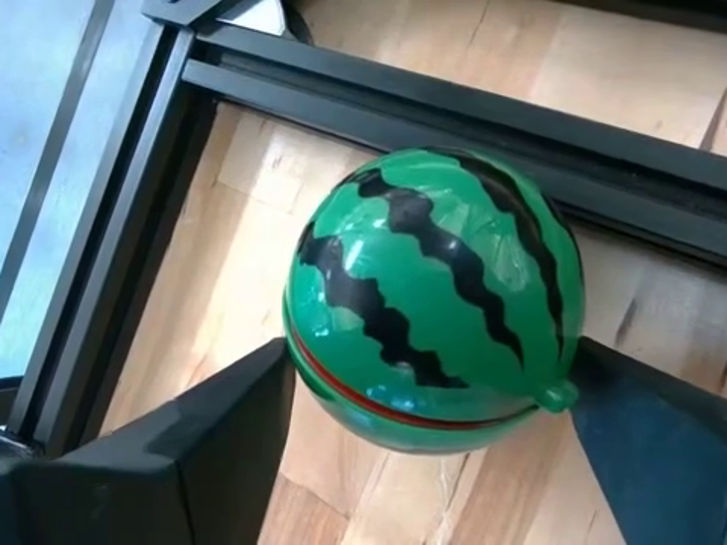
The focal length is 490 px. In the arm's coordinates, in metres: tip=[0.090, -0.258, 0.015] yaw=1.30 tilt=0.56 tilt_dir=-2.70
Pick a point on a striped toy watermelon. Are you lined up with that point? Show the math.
Striped toy watermelon: pixel (423, 288)
Spot straight below the gripper: (433, 356)
Offset right in the picture: about 0.007 m (measured parallel to the ground, though from here the point appears left of the landing spot)
Offset up in the picture: about 0.015 m
Picture right, in the arm's axes = (cos(yaw), sin(yaw)) = (cos(1.30), sin(1.30)) = (0.267, 0.964)
Picture up, in the arm's axes = (-sin(yaw), cos(yaw)) = (-0.964, 0.267)
Move = offset right * picture right + offset up * picture up = 0.007 * (0.267, 0.964) + 0.015 * (-0.964, 0.267) = (-0.013, 0.011) m
Target = tip + move = (0.090, -0.258) + (-0.013, 0.011) = (0.077, -0.247) m
Length of the move = sqrt((-0.013)^2 + 0.011^2) = 0.017 m
Lined up (within 0.02 m)? 0.017 < 0.02, so yes
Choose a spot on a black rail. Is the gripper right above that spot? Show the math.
Black rail: pixel (502, 129)
Spot straight below the gripper: (433, 356)
Offset right in the picture: about 0.013 m
Offset up in the picture: about 0.053 m
Picture right, in the arm's axes = (cos(yaw), sin(yaw)) = (cos(1.30), sin(1.30)) = (0.267, 0.964)
Picture up, in the arm's axes = (-sin(yaw), cos(yaw)) = (-0.964, 0.267)
Move = offset right * picture right + offset up * picture up = 0.013 * (0.267, 0.964) + 0.053 * (-0.964, 0.267) = (-0.048, 0.027) m
Target = tip + move = (0.090, -0.258) + (-0.048, 0.027) = (0.042, -0.231) m
Length of the move = sqrt((-0.048)^2 + 0.027^2) = 0.055 m
Lined up (within 0.02 m)? 0.055 >= 0.02, so no
